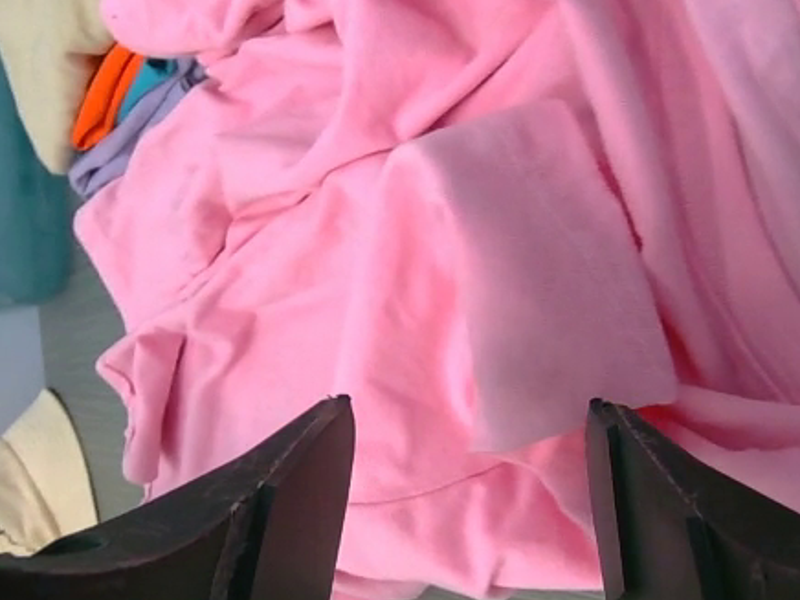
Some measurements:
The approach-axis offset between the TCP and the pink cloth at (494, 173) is 0.061 m.
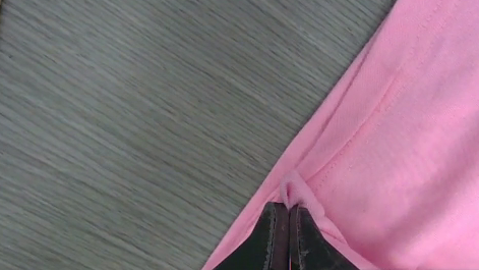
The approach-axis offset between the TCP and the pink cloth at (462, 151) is 0.029 m.
